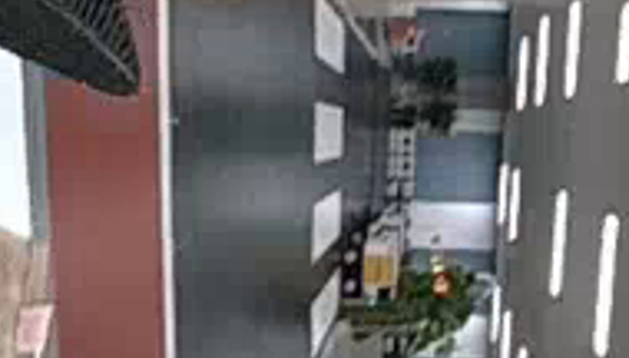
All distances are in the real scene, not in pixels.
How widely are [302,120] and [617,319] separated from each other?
3.114m

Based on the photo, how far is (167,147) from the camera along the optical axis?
3019 millimetres

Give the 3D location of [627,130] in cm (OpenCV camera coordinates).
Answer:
(261.0, -41.5, 576.9)

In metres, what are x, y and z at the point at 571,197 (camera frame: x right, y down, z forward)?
(2.929, 0.193, 7.917)

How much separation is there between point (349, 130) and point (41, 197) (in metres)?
7.167

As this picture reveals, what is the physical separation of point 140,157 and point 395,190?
12.729 m

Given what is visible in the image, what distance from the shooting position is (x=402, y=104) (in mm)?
15063

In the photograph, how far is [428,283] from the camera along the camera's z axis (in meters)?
9.418

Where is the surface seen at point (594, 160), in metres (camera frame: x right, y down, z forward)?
(2.804, -0.197, 6.952)

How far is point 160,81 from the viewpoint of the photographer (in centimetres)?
294.5

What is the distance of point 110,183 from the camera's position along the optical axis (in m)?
2.513

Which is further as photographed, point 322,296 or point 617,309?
point 322,296

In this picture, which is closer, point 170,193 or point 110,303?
point 110,303

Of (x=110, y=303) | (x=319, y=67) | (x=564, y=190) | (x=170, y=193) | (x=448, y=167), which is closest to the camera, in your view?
(x=110, y=303)

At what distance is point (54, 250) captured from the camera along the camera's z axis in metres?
2.135

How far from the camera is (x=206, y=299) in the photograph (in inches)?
140.88

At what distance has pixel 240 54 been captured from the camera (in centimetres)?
414.2

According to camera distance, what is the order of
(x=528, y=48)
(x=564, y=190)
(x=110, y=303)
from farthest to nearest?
(x=528, y=48) > (x=564, y=190) > (x=110, y=303)

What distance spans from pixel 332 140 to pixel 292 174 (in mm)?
2137

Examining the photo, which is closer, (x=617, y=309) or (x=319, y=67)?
(x=617, y=309)

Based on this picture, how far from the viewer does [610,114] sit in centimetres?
639.1

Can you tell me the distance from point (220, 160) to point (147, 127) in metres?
0.974

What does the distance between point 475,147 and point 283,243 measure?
34.169ft
